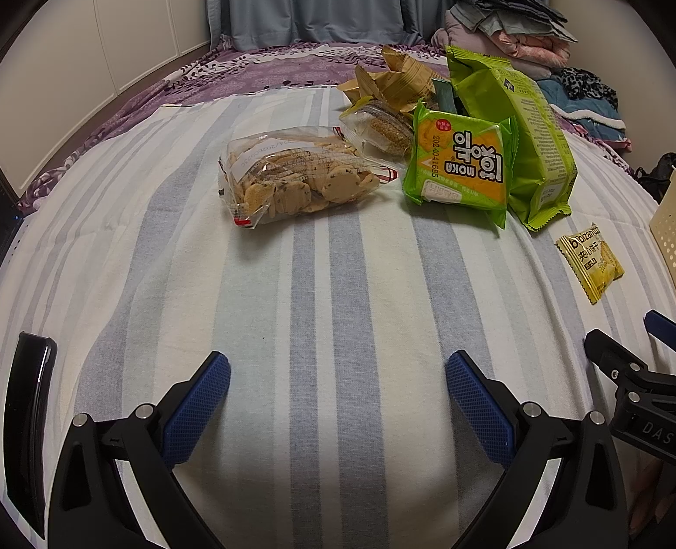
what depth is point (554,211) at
14.7 cm, roughly.
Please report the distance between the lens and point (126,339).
Its depth is about 11.2 cm.
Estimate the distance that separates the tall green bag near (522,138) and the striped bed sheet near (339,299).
Close to 15.9 cm.
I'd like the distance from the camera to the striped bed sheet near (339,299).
12.6 cm.
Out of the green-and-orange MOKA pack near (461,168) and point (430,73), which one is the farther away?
My answer is point (430,73).
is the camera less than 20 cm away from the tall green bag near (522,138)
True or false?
true
